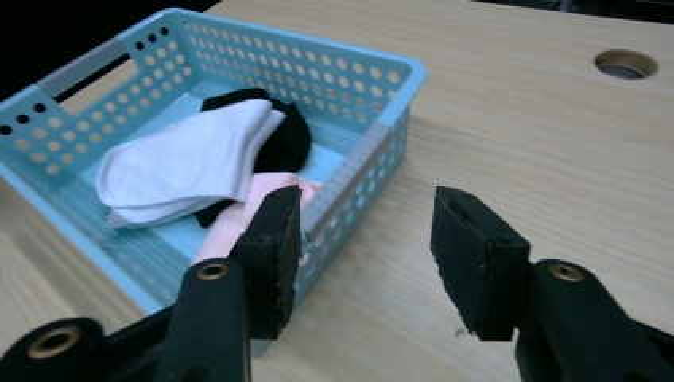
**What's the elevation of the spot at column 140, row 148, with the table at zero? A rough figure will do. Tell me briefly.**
It's 4 cm up.

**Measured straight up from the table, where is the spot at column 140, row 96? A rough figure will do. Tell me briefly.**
Its height is 3 cm.

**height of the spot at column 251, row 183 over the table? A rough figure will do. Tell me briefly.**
It's 3 cm up.

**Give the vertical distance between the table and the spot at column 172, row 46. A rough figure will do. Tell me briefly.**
It's 5 cm up.

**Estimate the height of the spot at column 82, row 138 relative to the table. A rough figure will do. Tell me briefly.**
Its height is 3 cm.

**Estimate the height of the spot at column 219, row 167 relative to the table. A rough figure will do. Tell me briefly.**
It's 4 cm up.

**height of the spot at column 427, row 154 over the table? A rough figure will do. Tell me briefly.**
It's 0 cm up.

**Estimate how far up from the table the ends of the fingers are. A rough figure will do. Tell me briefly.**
The tips are 12 cm up.

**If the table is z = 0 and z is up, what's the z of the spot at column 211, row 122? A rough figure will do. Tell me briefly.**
It's 5 cm up.

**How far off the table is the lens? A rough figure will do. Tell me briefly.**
It's 22 cm up.

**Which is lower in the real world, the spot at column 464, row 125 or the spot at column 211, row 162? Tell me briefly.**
The spot at column 464, row 125 is lower.

